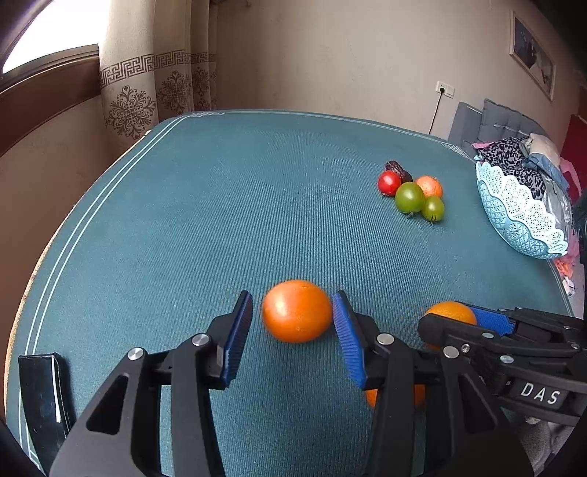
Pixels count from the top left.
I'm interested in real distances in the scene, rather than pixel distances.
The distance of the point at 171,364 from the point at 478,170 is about 0.389 m.
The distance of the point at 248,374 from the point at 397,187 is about 0.236 m.
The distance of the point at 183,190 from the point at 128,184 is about 0.088 m.
